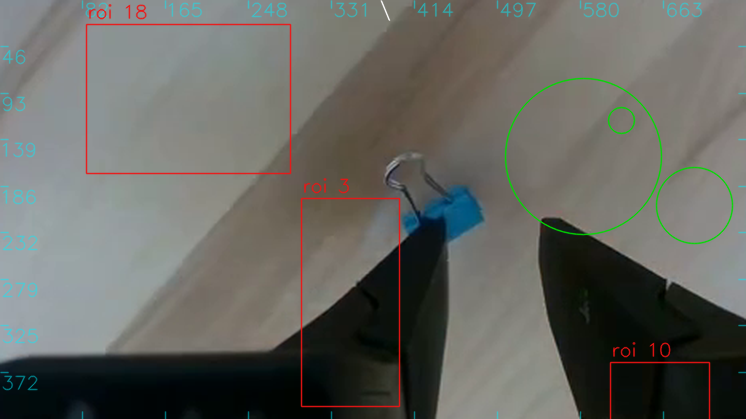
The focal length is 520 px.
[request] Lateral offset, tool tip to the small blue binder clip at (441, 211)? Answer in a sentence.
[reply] Measured sideways from the fingers, the position of the small blue binder clip at (441, 211) is 10 millimetres left.
